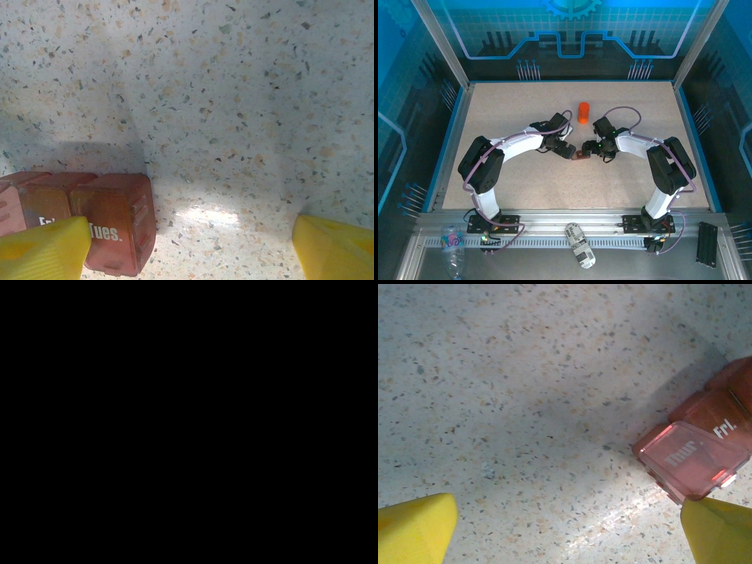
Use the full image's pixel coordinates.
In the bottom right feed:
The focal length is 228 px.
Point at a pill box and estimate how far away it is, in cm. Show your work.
Position in the image: (696, 459)
Opposite edges: (668, 425), (719, 487)
Apparent span = √((719 − 668)² + (487 − 425)²) = 80 px
Actual span ≈ 4.0 cm
Distance from the camera = focal length × actual span ÷ apparent span = 228 × 4.0 ÷ 80 = 11.4 cm
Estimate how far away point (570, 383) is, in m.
0.13
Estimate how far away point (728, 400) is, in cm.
11.5
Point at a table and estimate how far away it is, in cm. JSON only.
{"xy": [524, 400], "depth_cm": 13.4}
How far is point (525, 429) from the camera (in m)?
0.14
